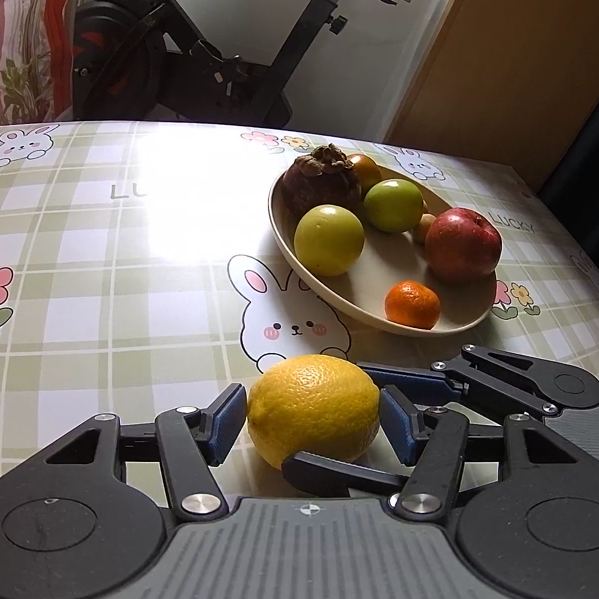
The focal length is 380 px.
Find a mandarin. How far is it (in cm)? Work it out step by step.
Pixel: (413, 305)
Edges: (385, 297), (440, 311)
Span in the image = √((440 − 385)² + (311 − 297)²) = 57 px
Actual span ≈ 3.7 cm
Depth = focal length × actual span / span in the image = 380 × 3.7 / 57 = 24.7 cm
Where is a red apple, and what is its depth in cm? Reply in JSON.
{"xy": [463, 243], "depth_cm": 25.5}
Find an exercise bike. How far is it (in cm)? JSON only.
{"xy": [218, 62], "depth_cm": 66.0}
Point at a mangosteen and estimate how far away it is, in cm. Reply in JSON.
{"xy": [321, 180], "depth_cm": 25.2}
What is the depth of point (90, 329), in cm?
18.7
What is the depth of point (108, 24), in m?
0.715
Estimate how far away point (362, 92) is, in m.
1.136
